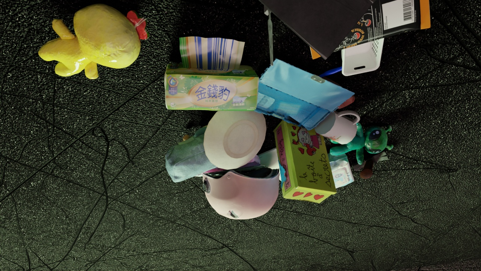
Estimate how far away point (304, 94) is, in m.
0.827
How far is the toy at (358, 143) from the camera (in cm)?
101.2
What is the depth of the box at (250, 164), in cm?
107.9
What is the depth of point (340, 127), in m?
0.893
